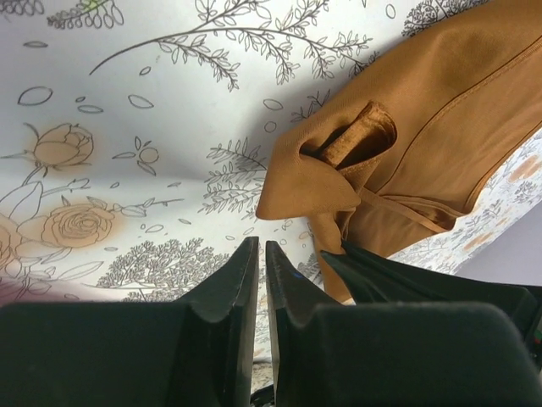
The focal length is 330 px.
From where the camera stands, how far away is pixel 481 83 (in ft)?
0.614

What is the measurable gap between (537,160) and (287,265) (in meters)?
0.428

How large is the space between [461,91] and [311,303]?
7.00 inches

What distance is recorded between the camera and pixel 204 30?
0.109 metres

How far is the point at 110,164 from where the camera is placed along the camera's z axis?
5.00 inches

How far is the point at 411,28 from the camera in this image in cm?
15.2

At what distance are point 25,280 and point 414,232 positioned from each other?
31.1cm

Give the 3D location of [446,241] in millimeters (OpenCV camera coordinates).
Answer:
(246, 47, 445)

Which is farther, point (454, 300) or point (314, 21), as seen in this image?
point (454, 300)

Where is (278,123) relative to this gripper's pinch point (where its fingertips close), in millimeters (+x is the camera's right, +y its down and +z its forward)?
(8, -56, 4)

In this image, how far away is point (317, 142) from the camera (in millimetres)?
148

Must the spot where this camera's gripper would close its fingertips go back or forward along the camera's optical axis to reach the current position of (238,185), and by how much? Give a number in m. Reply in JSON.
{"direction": "forward", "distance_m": 0.020}

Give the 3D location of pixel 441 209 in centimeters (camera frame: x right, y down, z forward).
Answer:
(17.0, 0.3, 31.7)

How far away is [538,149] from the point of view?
14.23 inches

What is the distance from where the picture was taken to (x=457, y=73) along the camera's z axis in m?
0.178

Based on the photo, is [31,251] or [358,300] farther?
[358,300]

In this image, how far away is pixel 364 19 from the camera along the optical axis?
0.136 metres

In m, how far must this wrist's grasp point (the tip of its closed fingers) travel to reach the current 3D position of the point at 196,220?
0.043

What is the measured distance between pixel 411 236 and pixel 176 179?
0.259m

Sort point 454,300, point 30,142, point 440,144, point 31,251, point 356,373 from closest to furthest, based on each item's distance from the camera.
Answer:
point 356,373 < point 30,142 < point 31,251 < point 454,300 < point 440,144

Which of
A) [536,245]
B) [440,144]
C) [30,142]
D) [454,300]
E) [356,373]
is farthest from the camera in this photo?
[536,245]

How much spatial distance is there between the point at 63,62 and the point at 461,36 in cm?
17.1

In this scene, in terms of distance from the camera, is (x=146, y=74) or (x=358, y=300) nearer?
(x=146, y=74)

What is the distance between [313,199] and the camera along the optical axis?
166 mm

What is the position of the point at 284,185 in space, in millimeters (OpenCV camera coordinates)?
(9, -10, 149)

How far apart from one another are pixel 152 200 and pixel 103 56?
6.5 cm

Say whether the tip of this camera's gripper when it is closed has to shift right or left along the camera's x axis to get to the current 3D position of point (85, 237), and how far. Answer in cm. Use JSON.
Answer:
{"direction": "left", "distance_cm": 7.8}
